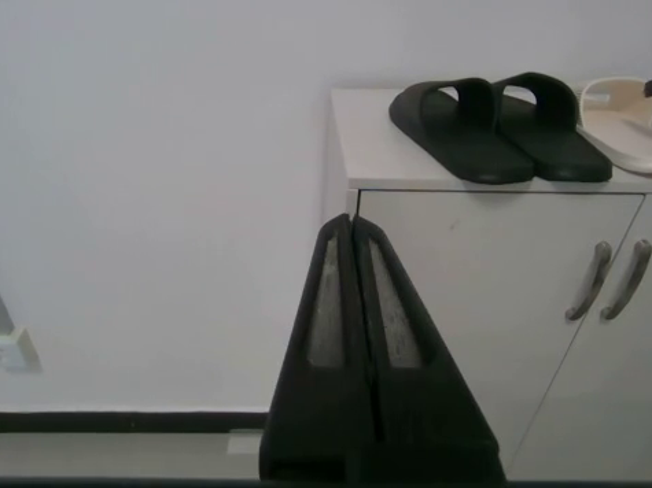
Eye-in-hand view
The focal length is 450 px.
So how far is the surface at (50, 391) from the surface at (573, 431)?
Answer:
0.887 m
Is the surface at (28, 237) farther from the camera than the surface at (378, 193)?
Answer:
yes
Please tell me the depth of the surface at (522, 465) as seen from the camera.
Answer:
0.591 m
